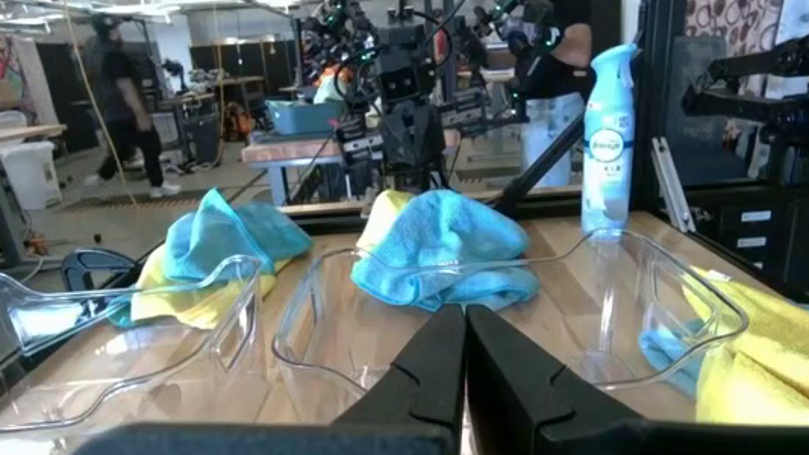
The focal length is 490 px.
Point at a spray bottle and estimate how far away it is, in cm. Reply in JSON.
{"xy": [609, 112], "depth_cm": 59.5}
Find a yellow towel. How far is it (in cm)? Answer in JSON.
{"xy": [808, 370], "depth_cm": 26.8}
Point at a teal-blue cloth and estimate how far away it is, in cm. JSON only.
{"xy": [447, 231], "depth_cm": 57.0}
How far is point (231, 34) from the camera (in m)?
4.233
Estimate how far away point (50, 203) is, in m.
3.767
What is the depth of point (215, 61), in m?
4.278
